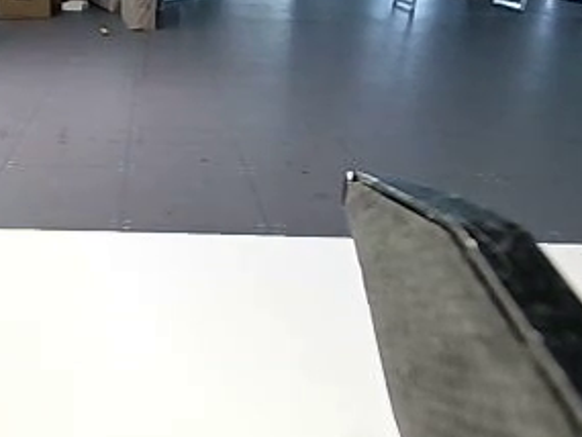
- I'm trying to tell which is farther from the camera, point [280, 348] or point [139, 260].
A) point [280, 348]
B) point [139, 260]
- B) point [139, 260]
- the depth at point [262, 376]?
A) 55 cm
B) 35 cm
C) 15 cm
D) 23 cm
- B) 35 cm
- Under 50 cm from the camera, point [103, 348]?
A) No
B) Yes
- B) Yes
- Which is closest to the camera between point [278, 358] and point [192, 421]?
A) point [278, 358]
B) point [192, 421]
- B) point [192, 421]
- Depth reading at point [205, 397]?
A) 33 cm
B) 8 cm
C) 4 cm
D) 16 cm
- A) 33 cm
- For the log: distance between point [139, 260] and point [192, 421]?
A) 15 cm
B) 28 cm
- A) 15 cm
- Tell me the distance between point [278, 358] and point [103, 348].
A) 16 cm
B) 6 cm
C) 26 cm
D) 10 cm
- D) 10 cm
